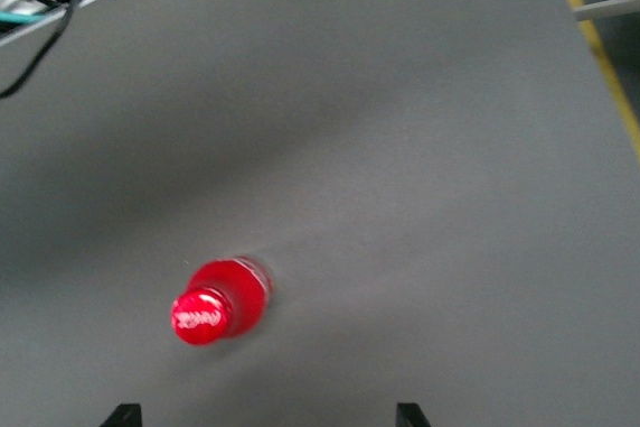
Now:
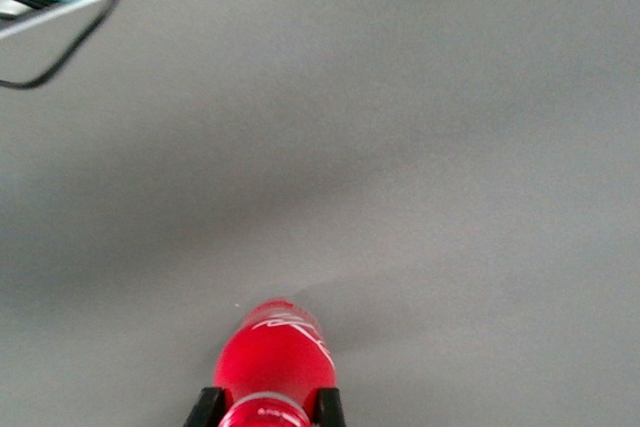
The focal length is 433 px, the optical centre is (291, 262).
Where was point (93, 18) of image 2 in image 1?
[49, 36]
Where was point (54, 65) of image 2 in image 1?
[21, 77]
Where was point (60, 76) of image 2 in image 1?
[27, 86]
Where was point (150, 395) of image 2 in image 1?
[123, 340]
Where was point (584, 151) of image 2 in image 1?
[461, 113]
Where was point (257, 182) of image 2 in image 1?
[195, 159]
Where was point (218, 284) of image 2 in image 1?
[170, 245]
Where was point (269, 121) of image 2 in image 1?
[200, 109]
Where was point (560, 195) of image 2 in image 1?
[443, 150]
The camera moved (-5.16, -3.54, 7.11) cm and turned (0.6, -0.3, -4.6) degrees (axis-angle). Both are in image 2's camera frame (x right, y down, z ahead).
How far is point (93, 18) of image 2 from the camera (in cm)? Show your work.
Same point in image 1: (49, 36)
Lens distortion: small
Corrected for the turn = (49, 36) rotated by (-0.6, 0.3, 4.6) degrees = (72, 24)
Parallax in x = 72 − 93 = -21 px
Pixels from centre = 72 − 291 = -219 px
Depth = (focal length × move right − pixels from centre × move ahead) ÷ parallax = (433 × (-5.16) − (-219) × 7.11) ÷ (-21) = (-2234.28 − (-1557.09)) ÷ (-21) = -677.19 ÷ (-21) = 32.2 cm
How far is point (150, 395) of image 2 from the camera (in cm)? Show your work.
Same point in image 1: (123, 340)
Lens distortion: small
Corrected for the turn = (123, 340) rotated by (-0.6, 0.3, 4.6) degrees = (119, 331)
Parallax in y = 331 − 395 = -64 px
Pixels from centre = 331 − 262 = 69 px
Depth = (focal length × move down − pixels from centre × move ahead) ÷ parallax = (433 × (-3.54) − 69 × 7.11) ÷ (-64) = (-1532.82 − 490.59) ÷ (-64) = -2023.41 ÷ (-64) = 31.6 cm
